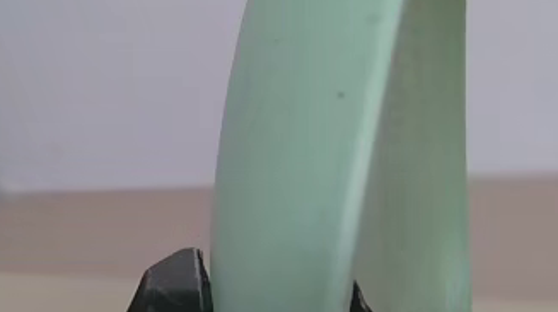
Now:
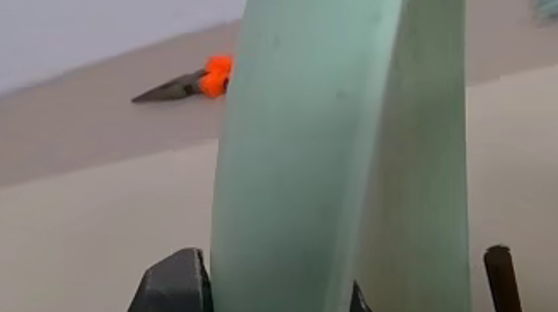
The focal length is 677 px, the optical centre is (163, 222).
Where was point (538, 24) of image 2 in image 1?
out of view
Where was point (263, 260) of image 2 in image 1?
moved
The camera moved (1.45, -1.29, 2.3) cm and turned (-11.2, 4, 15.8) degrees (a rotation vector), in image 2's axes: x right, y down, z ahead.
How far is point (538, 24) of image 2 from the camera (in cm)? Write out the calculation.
In image 1: out of view, so can't triangulate
Estimated depth ≈ 41.8 cm
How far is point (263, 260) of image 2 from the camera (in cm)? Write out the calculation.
In image 1: it moved, so can't triangulate
Estimated depth ≈ 6.4 cm
